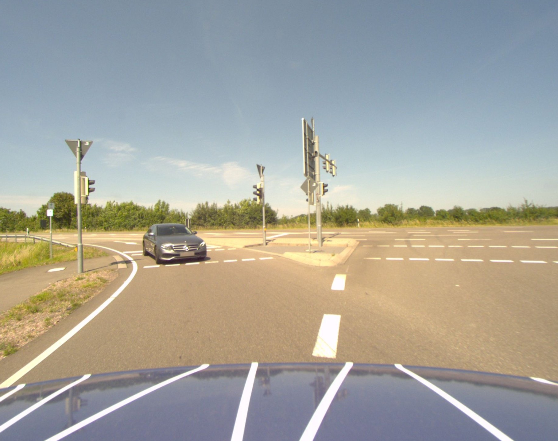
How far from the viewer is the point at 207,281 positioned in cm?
752

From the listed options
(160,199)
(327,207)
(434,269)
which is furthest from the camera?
(160,199)

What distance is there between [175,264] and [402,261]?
8332 mm

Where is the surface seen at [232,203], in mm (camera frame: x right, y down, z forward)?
(-7719, -2689, 44449)

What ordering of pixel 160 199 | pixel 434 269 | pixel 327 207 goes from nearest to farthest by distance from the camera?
pixel 434 269, pixel 327 207, pixel 160 199

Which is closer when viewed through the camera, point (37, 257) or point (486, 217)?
point (37, 257)

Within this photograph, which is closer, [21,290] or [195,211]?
[21,290]

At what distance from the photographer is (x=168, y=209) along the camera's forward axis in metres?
51.2

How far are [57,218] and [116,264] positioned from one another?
65890 millimetres

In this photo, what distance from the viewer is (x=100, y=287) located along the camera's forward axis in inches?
283

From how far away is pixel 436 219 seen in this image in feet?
117

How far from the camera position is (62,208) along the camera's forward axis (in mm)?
57267

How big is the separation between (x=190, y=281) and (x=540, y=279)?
845 centimetres

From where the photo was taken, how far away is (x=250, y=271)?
8.84m

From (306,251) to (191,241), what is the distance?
214 inches

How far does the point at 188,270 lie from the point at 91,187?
434cm

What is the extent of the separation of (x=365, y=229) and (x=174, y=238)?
2330 cm

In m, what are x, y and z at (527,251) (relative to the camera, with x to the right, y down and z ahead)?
(9.16, 1.17, 11.28)

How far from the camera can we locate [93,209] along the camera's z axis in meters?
54.7

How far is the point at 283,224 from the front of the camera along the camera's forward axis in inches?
1684

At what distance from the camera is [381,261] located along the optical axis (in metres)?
10.1

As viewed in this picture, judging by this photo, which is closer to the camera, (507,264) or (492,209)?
(507,264)

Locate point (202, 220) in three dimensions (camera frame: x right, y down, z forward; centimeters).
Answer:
(-1288, 6, 4496)
